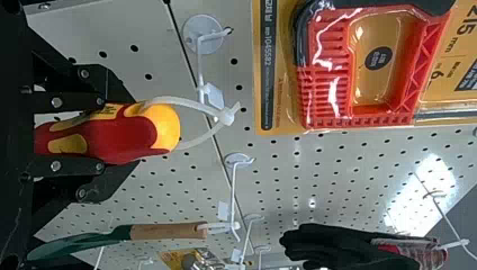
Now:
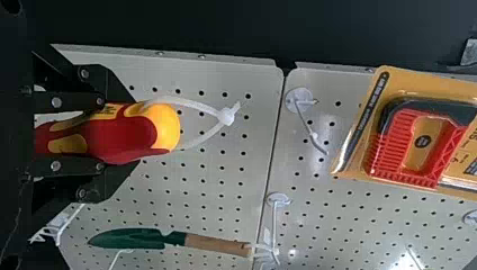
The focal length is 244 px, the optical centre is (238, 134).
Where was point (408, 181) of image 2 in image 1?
[369, 123]
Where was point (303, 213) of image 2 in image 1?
[273, 167]
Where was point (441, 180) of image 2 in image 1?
[420, 110]
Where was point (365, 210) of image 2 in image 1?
[346, 150]
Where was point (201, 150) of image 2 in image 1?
hidden
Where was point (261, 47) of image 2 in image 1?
out of view
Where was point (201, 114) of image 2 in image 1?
hidden
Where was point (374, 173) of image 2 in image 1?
[312, 124]
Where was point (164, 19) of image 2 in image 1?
out of view
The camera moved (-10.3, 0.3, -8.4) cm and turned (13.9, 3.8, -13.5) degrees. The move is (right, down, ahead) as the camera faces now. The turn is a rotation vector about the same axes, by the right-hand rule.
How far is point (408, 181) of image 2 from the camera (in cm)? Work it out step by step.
Same point in image 1: (369, 123)
Lens distortion: small
Corrected for the turn = (369, 123) rotated by (-13.9, -3.8, 13.5) degrees = (345, 211)
Parallax in x = 345 - 408 = -63 px
Pixels from centre = 345 - 238 = 107 px
Depth = (focal length * move right - pixels from centre * move ahead) / parallax = (244 * (-10.3) - 107 * (-8.4)) / (-63) = (-2513.2 - (-898.8)) / (-63) = -1614.4 / (-63) = 25.6 cm
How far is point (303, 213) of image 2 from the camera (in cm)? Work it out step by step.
Same point in image 1: (273, 167)
Lens distortion: small
Corrected for the turn = (273, 167) rotated by (-13.9, -3.8, 13.5) degrees = (242, 236)
Parallax in x = 242 - 303 = -61 px
Pixels from centre = 242 - 238 = 4 px
Depth = (focal length * move right - pixels from centre * move ahead) / parallax = (244 * (-10.3) - 4 * (-8.4)) / (-61) = (-2513.2 - (-33.6)) / (-61) = -2479.6 / (-61) = 40.6 cm
